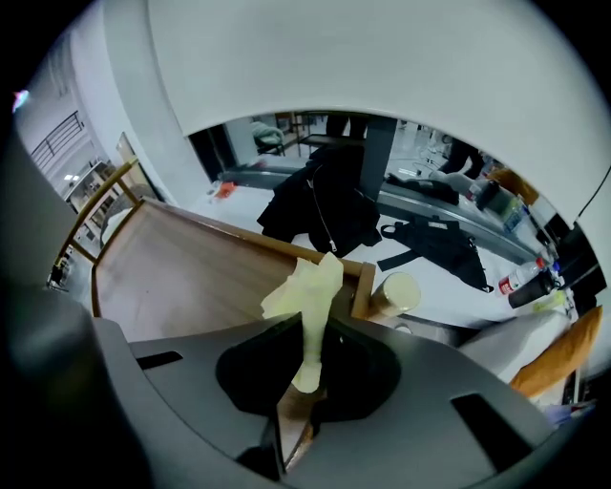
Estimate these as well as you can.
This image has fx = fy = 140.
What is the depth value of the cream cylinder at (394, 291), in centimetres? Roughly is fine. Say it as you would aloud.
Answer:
Nine centimetres
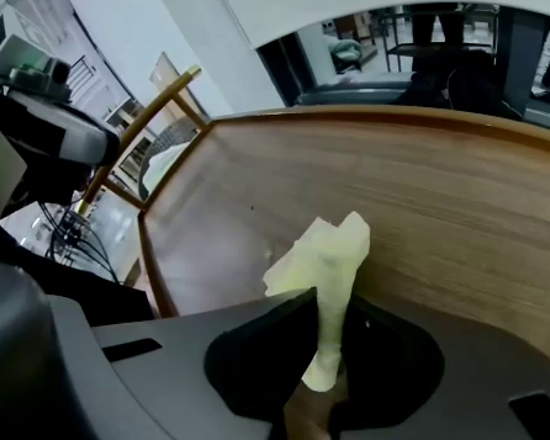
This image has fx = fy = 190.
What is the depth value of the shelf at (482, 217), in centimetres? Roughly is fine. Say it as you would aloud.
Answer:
Seven centimetres
